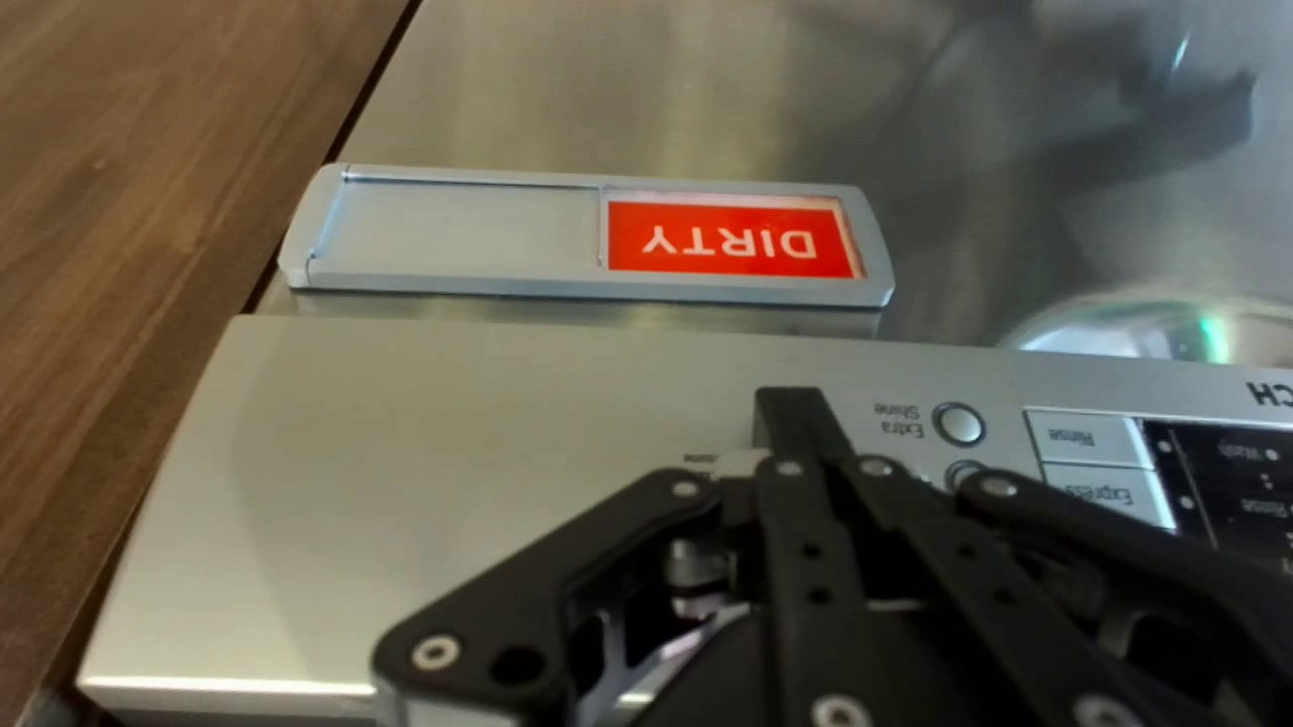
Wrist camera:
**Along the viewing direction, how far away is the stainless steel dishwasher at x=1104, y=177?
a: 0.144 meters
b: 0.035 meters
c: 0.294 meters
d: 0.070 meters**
c: 0.294 meters

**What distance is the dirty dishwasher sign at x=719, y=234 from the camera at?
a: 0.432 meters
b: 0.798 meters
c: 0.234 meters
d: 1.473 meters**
c: 0.234 meters

